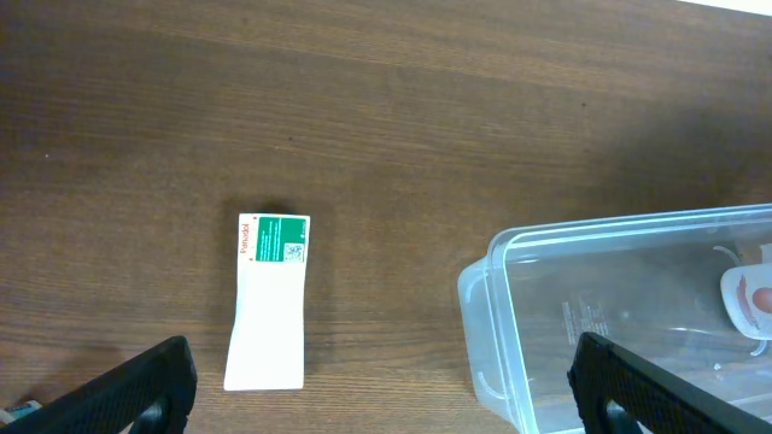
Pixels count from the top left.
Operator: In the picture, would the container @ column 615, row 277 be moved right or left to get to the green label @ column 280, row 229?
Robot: left
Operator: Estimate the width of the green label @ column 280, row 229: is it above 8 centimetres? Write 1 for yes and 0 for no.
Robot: 0
